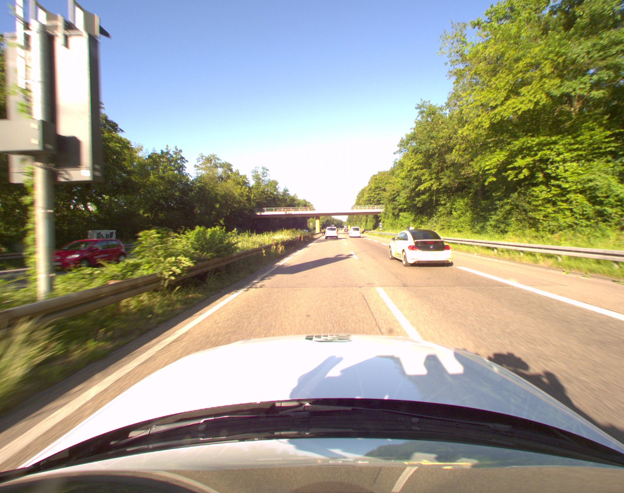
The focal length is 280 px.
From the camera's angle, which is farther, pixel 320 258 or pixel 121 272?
pixel 320 258

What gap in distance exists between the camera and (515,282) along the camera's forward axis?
750 centimetres

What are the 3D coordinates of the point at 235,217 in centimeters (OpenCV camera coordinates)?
(-1555, -590, 5776)

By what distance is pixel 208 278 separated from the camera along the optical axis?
754cm

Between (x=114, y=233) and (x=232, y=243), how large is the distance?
21894 millimetres

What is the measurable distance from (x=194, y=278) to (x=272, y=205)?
74.5 meters

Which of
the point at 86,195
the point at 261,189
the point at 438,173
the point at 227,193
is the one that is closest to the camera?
the point at 86,195

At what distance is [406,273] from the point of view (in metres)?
9.13

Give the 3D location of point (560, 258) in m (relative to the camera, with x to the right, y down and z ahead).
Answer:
(8.88, 0.43, 9.68)

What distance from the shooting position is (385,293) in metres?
6.58

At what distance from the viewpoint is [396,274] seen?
914 centimetres

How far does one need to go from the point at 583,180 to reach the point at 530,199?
3.02 m

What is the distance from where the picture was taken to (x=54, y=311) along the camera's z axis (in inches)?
142

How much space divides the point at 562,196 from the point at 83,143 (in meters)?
18.4

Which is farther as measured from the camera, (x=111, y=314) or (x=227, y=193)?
(x=227, y=193)

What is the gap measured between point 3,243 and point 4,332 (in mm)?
22553

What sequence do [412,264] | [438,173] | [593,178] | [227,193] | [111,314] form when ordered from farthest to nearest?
[227,193] > [438,173] > [593,178] > [412,264] > [111,314]

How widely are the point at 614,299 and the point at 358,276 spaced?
5.74m

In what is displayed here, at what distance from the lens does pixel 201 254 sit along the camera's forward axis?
7.47 metres

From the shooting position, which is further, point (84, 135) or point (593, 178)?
point (593, 178)

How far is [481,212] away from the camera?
2180 cm

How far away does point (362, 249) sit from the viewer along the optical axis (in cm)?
1916

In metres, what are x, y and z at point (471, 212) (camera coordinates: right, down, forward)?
(13.54, -2.84, 23.06)
